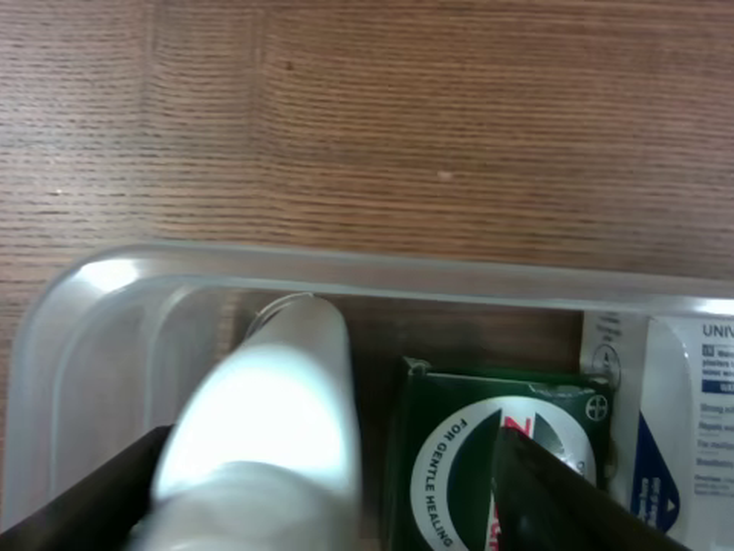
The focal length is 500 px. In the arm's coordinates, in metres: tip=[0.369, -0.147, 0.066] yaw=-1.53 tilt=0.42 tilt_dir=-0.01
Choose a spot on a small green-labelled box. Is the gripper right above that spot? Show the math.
Small green-labelled box: pixel (456, 407)
Going straight down, the gripper lands at: (337, 452)
Offset right in the image: about 0.037 m
Offset up in the image: about -0.007 m, after correcting for the viewing angle (in raw pixels, the point is above the landing spot)
Image right, in the arm's axes = (cos(yaw), sin(yaw)) = (cos(-1.53), sin(-1.53)) = (0.041, -0.999)
Image up, in the arm's axes = (-sin(yaw), cos(yaw)) = (0.999, 0.041)
Move = offset right * image right + offset up * image up = 0.037 * (0.041, -0.999) + (-0.007) * (0.999, 0.041) = (-0.005, -0.037) m
New position = tip + move = (0.369, -0.147) + (-0.005, -0.037) = (0.364, -0.184) m
Length of the move = sqrt((-0.005)^2 + (-0.037)^2) = 0.037 m
Lined up (within 0.02 m)? 0.037 >= 0.02, so no
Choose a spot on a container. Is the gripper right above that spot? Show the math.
Container: pixel (147, 311)
Going straight down, the gripper lands at: (337, 452)
Offset right in the image: about -0.073 m
Offset up in the image: about 0.016 m
Image right, in the arm's axes = (cos(yaw), sin(yaw)) = (cos(-1.53), sin(-1.53)) = (0.041, -0.999)
Image up, in the arm's axes = (-sin(yaw), cos(yaw)) = (0.999, 0.041)
Move = offset right * image right + offset up * image up = -0.073 * (0.041, -0.999) + 0.016 * (0.999, 0.041) = (0.013, 0.074) m
New position = tip + move = (0.369, -0.147) + (0.013, 0.074) = (0.382, -0.073) m
Length of the move = sqrt(0.013^2 + 0.074^2) = 0.075 m
Lined up (within 0.02 m)? 0.075 >= 0.02, so no
